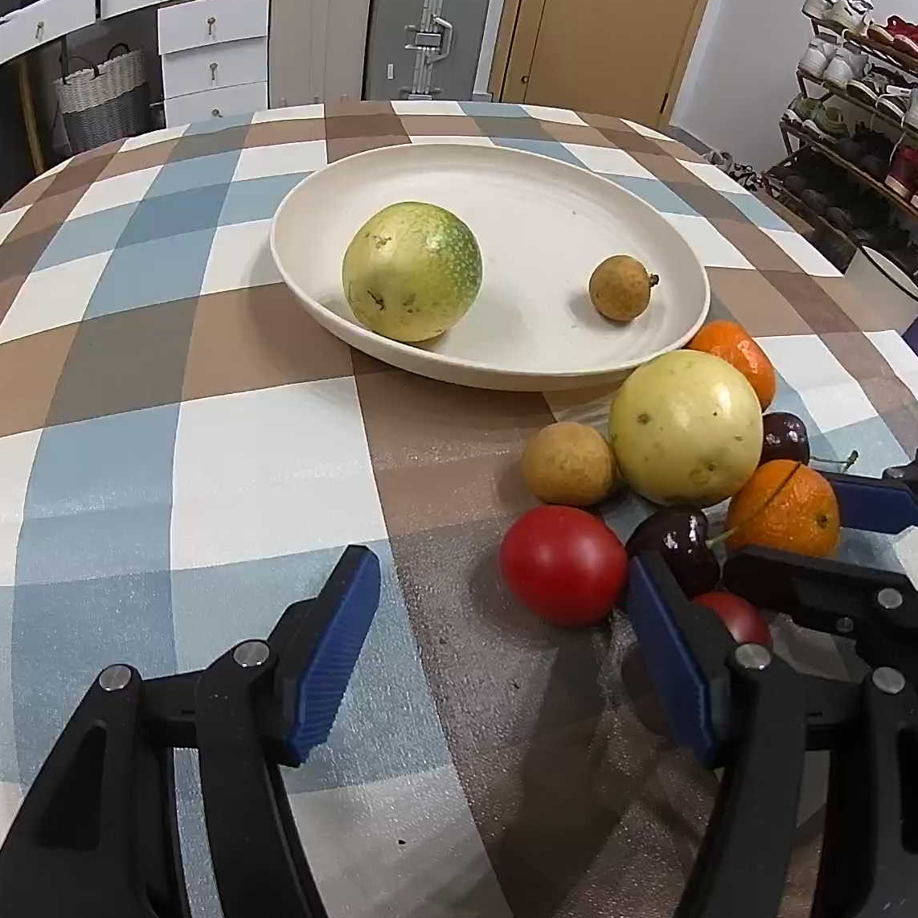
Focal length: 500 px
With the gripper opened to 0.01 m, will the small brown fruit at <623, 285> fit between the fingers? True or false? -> false
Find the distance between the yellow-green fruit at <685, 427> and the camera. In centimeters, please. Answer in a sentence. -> The camera sees the yellow-green fruit at <685, 427> at a depth of 12.9 cm.
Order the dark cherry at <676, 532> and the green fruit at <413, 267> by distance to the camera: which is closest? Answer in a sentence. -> For the dark cherry at <676, 532> versus the green fruit at <413, 267>, closer to the camera is the dark cherry.
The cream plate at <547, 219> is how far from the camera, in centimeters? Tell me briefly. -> The depth of the cream plate at <547, 219> is 26.4 cm.
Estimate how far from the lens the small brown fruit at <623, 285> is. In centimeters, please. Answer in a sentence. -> In this image, the depth of the small brown fruit at <623, 285> is roughly 19.9 cm.
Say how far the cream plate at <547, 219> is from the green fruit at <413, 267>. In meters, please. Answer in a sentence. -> In the real scene, the cream plate at <547, 219> and the green fruit at <413, 267> are separated by 0.142 m, point to point.
